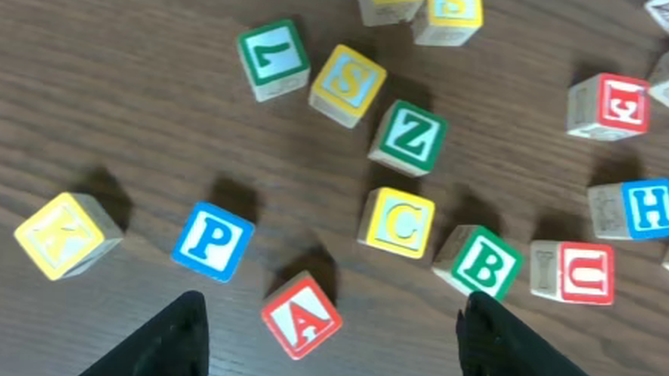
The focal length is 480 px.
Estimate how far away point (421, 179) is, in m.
0.276
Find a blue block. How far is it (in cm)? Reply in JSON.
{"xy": [216, 231], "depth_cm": 23.1}
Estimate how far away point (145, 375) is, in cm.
6.6
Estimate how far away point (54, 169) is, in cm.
25.6
